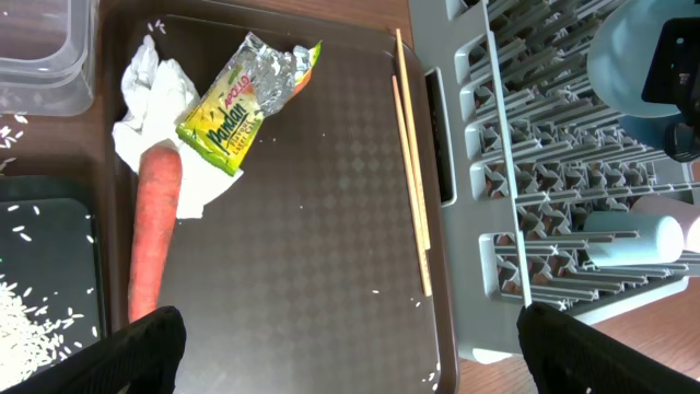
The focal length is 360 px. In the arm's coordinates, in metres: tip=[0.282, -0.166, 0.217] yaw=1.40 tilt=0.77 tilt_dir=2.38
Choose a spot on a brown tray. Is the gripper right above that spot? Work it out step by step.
Brown tray: at (298, 244)
Where the gripper would land: (222, 277)
Gap right in the image ≈ 0.062 m
Gap up in the image ≈ 0.028 m
Image right, in the arm's axes = (cos(yaw), sin(yaw)) = (cos(1.40), sin(1.40)) = (0.170, 0.985)
Image up, in the arm's axes = (-sin(yaw), cos(yaw)) = (-0.985, 0.170)
Move = gap right × image right + gap up × image up = 0.062 × (0.170, 0.985) + 0.028 × (-0.985, 0.170) = (-0.017, 0.066) m
New position = tip + move = (0.282, -0.166) + (-0.017, 0.066) = (0.265, -0.100) m
Length of the move = √((-0.017)² + 0.066²) = 0.068 m
Lined up (within 0.02 m)? 0.068 ≥ 0.02, so no
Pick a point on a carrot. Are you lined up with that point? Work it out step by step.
Carrot: at (161, 164)
Where the gripper would land: (222, 277)
Gap right in the image ≈ -0.052 m
Gap up in the image ≈ 0.081 m
Image right, in the arm's axes = (cos(yaw), sin(yaw)) = (cos(1.40), sin(1.40)) = (0.170, 0.985)
Image up, in the arm's axes = (-sin(yaw), cos(yaw)) = (-0.985, 0.170)
Move = gap right × image right + gap up × image up = -0.052 × (0.170, 0.985) + 0.081 × (-0.985, 0.170) = (-0.089, -0.037) m
New position = tip + move = (0.282, -0.166) + (-0.089, -0.037) = (0.193, -0.203) m
Length of the move = √((-0.089)² + (-0.037)²) = 0.096 m
Lined up (within 0.02 m)? 0.096 ≥ 0.02, so no
